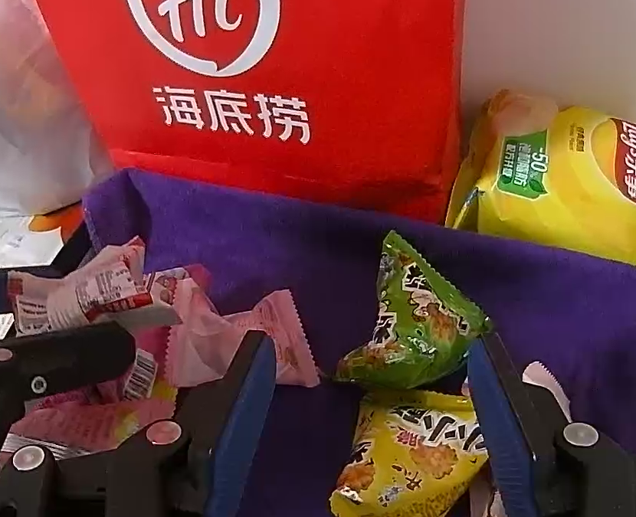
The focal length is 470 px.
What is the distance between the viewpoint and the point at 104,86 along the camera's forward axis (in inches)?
9.70

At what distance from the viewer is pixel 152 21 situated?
19.7 centimetres

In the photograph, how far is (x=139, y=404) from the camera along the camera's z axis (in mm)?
180

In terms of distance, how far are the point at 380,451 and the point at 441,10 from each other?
0.522ft

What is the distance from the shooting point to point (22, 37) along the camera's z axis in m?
0.255

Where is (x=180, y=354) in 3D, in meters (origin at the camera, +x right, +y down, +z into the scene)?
(-0.063, 0.044, 0.206)

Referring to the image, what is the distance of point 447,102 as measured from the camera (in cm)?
18.2

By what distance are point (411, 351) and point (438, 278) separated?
0.150 ft

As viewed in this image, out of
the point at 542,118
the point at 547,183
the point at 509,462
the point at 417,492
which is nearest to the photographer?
the point at 509,462

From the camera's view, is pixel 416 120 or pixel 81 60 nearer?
pixel 416 120

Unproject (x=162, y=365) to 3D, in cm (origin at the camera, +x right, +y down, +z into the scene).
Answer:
(-7.2, 4.9, 20.5)

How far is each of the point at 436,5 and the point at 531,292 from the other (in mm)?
148

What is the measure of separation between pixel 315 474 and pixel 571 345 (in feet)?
0.452

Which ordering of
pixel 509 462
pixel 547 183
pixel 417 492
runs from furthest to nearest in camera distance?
pixel 547 183 > pixel 417 492 > pixel 509 462

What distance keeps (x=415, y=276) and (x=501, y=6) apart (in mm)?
176

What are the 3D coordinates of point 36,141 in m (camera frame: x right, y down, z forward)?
(-0.203, -0.078, 0.286)

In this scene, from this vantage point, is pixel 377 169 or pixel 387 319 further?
pixel 377 169

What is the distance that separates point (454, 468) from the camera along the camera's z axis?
159 mm

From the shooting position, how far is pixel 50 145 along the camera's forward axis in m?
0.295

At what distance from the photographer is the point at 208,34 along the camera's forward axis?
0.193 meters

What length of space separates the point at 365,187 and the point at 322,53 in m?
0.077

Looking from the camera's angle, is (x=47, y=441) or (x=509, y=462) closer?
(x=509, y=462)

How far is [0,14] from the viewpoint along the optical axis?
237 mm
